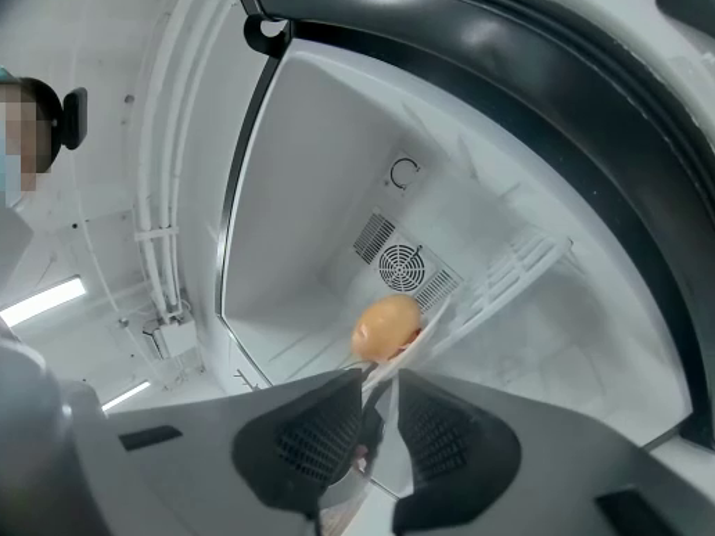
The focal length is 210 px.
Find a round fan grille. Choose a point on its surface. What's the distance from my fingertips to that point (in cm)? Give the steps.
Where the fingertips would meet: pixel (367, 364), depth ≈ 10.7 cm
Round fan grille: pixel (401, 265), depth ≈ 34.9 cm
Ahead = object depth - fingertip depth = 34.9 - 10.7 = 24.2 cm
Right of the fingertips ≈ 4.2 cm
Down from the fingertips ≈ -5.5 cm
Straight-line distance = √(ahead² + right² + down²) = √(24.2² + 4.2² + (-5.5)²) = 25.2 cm
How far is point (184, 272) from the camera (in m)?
2.234
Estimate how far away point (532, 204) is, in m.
0.111
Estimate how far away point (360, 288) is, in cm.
40.6
